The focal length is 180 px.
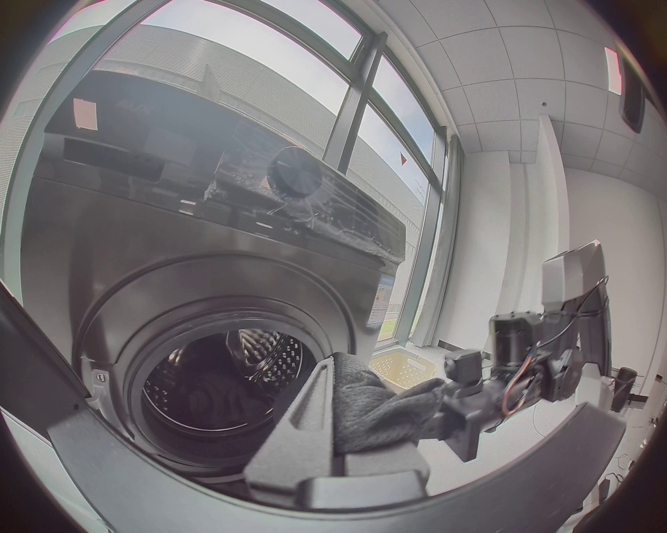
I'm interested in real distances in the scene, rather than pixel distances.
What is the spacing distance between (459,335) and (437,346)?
0.32 meters

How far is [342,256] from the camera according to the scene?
10.64 inches

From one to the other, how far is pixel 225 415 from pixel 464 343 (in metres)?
2.52

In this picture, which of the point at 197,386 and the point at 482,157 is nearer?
the point at 197,386

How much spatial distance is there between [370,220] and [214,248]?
23.6 cm

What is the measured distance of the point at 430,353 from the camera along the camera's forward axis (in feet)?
5.87

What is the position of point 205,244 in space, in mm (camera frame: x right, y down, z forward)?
(-123, -21, 152)

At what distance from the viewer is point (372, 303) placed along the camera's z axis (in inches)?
13.85

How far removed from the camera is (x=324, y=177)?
0.23 meters

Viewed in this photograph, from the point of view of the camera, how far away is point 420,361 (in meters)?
0.84

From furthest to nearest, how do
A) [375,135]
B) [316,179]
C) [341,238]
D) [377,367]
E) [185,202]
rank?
[375,135] > [377,367] > [341,238] > [316,179] > [185,202]

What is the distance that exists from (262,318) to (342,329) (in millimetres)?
154

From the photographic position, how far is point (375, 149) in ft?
3.97

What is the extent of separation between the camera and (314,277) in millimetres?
247

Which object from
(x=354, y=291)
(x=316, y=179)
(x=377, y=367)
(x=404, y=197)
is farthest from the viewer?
(x=404, y=197)

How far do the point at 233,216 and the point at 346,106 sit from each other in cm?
128.4

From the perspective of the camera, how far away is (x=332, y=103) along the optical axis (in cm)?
94.5

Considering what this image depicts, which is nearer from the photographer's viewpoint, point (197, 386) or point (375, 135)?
point (197, 386)

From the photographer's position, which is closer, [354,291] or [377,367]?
[354,291]

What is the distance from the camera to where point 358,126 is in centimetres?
90.5

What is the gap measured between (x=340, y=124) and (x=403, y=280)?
156.7 cm

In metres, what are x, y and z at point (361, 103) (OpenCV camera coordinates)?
(0.181, -1.035, 0.892)

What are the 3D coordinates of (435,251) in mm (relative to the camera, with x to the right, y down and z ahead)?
(1220, -170, 1985)
